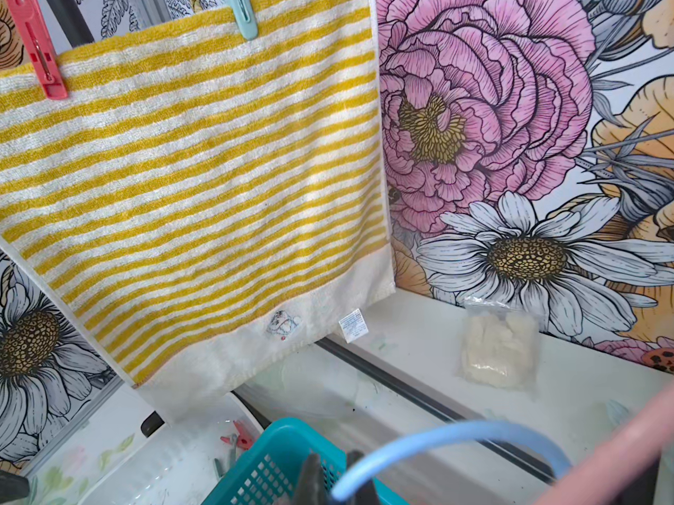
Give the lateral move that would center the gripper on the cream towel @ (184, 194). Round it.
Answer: left: 13 centimetres
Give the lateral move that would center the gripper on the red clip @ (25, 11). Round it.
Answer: left: 18 centimetres
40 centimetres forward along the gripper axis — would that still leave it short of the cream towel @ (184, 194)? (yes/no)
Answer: no
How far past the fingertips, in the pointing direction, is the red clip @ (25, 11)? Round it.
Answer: 19 centimetres
